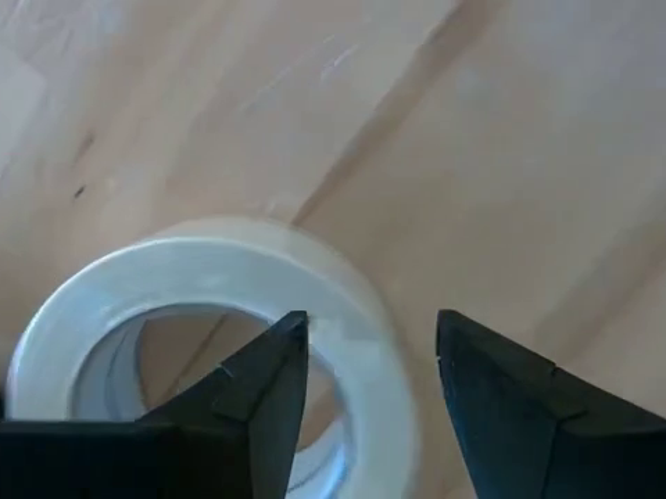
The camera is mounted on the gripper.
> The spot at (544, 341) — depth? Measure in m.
Approximately 0.159 metres.
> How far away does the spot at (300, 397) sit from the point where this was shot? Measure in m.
Approximately 0.089 metres.
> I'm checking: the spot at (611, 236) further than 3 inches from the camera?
Yes.
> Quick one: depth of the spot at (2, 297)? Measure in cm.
Approximately 15.9 centimetres.
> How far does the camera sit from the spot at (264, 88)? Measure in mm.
Approximately 143 millimetres.
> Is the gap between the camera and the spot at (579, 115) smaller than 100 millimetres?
No.
